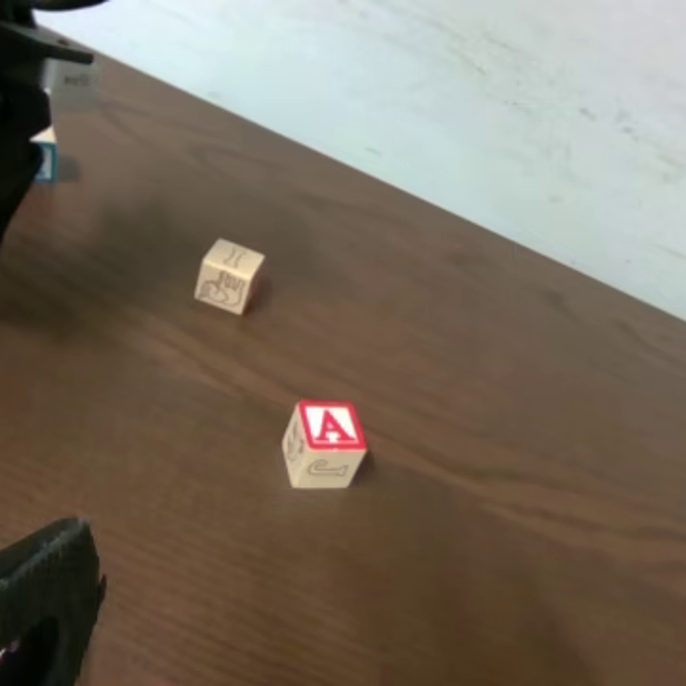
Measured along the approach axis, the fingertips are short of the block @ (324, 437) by 17.1cm.
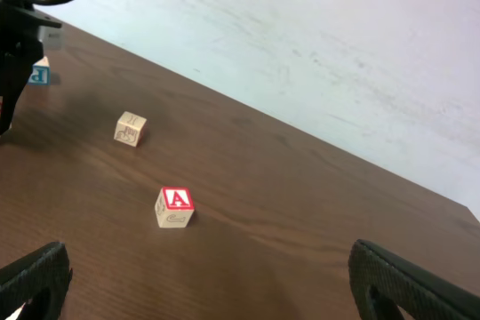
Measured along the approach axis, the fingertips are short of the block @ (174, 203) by 17.2cm.
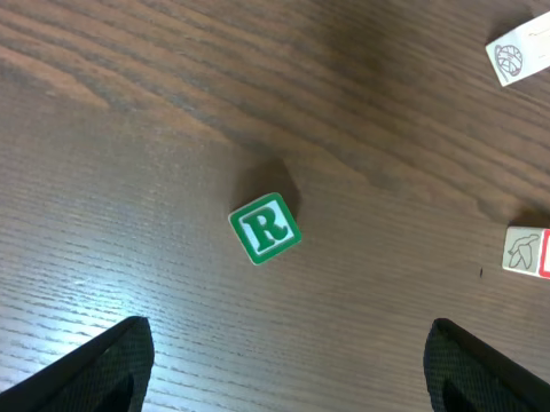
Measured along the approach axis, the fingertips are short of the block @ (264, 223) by 10.0cm.
